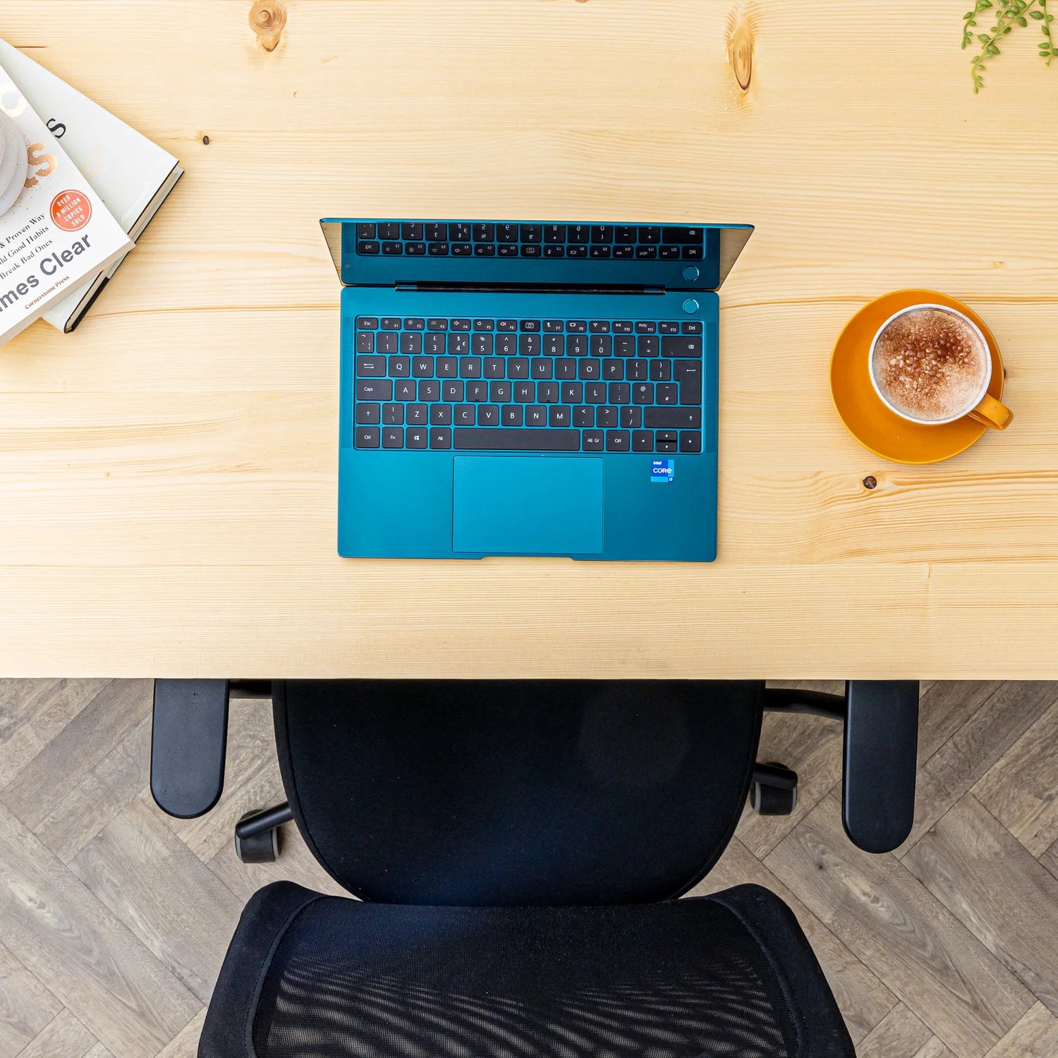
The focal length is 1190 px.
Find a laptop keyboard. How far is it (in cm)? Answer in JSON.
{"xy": [528, 383], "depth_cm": 95.4}
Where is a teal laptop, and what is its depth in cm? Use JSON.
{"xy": [530, 389], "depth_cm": 95.4}
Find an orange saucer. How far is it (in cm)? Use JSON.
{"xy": [869, 404], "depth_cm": 94.9}
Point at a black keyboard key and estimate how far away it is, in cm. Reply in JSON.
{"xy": [518, 440], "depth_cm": 95.4}
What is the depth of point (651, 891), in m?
1.129
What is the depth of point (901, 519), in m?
0.962
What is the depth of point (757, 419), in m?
0.967
